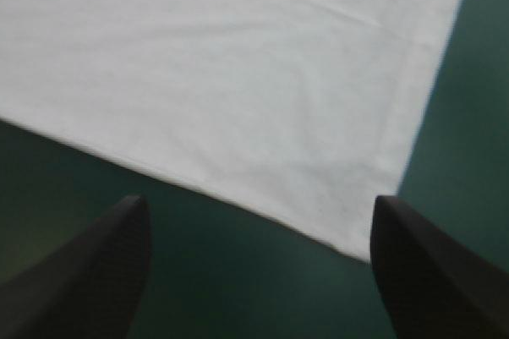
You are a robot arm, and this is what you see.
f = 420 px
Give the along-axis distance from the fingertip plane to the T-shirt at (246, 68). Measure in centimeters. The forward offset of the T-shirt at (246, 68) from the gripper's fingertips along the gripper's axis is 18.2 centimeters.
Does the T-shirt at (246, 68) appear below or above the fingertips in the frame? The T-shirt at (246, 68) appears above the fingertips in the frame.
